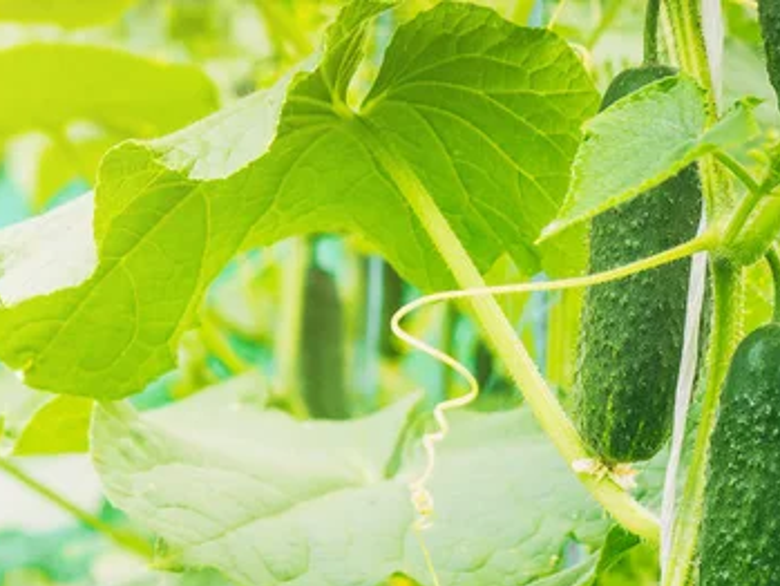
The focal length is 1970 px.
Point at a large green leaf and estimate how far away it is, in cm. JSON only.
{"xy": [338, 497], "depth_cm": 67.7}
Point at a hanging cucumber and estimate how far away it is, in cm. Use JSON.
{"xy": [767, 524], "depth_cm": 46.7}
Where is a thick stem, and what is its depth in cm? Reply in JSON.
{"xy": [682, 544], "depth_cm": 51.1}
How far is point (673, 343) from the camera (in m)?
0.51
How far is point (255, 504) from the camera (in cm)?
65.0
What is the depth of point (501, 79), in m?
0.61
